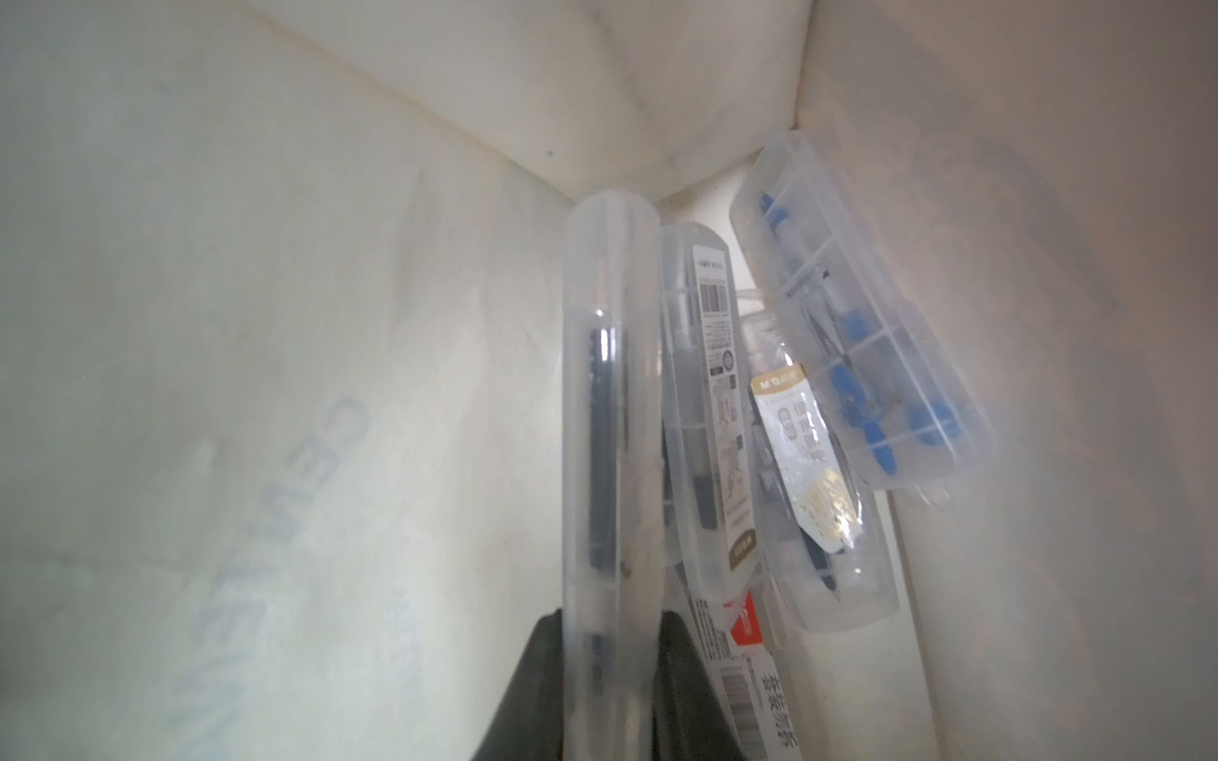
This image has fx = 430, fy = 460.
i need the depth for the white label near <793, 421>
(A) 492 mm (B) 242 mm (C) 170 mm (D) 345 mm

(C) 170 mm

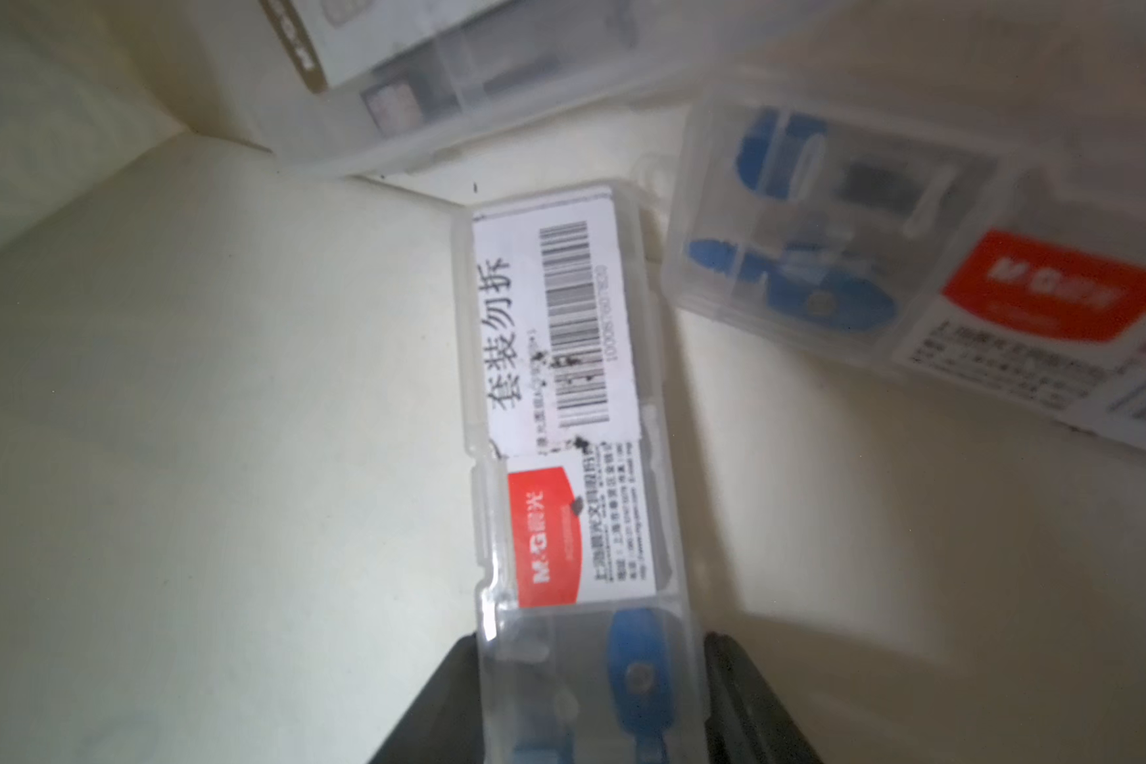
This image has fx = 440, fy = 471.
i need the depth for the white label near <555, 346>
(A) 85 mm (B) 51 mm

(A) 85 mm

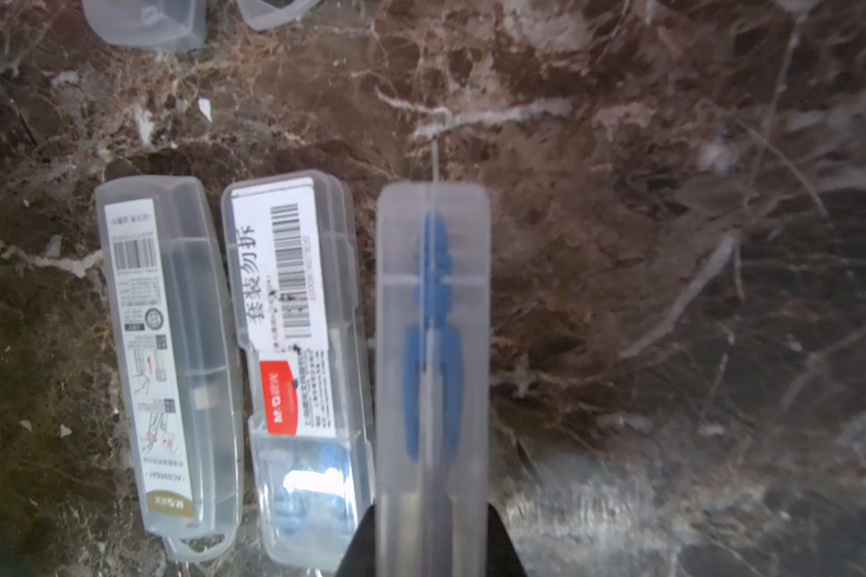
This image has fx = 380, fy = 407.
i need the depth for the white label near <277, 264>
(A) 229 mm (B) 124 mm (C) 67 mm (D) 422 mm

(B) 124 mm

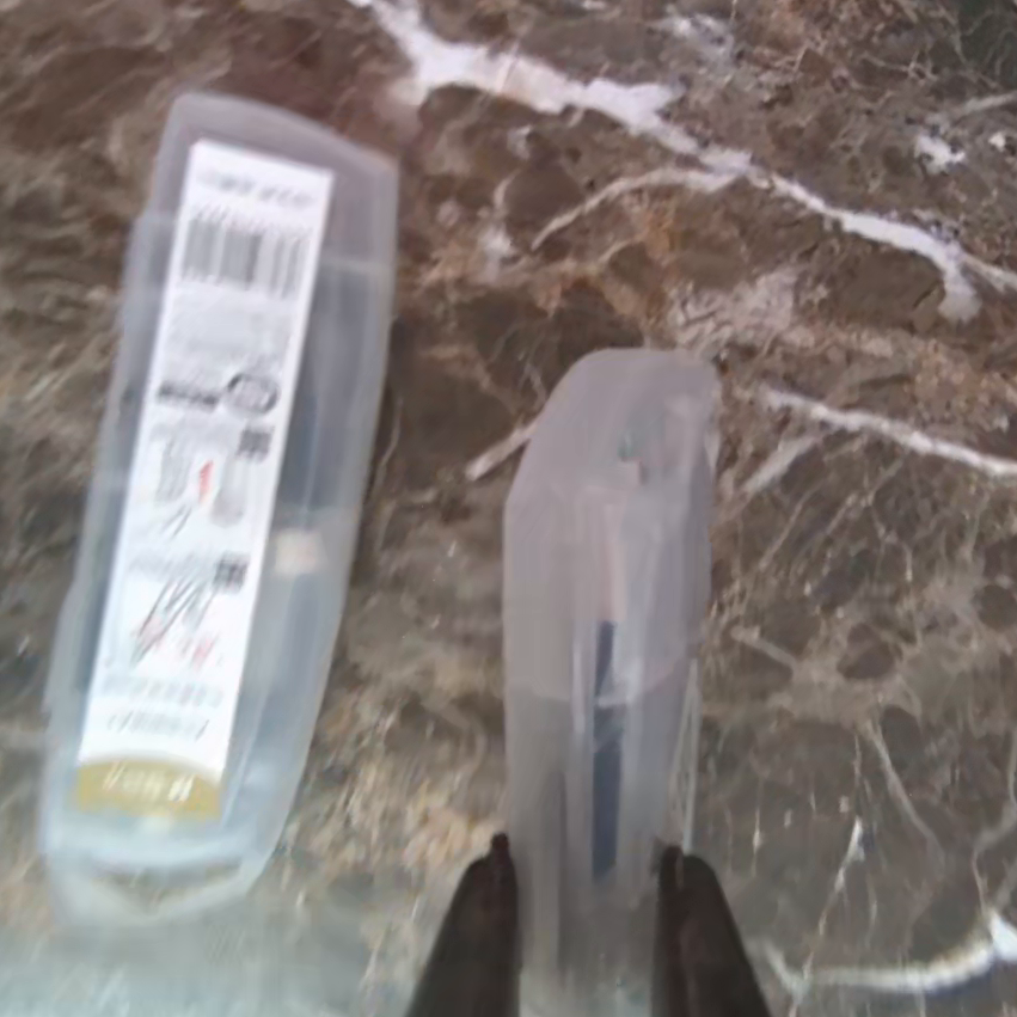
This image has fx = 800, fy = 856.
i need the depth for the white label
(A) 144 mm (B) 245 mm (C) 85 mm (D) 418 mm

(A) 144 mm

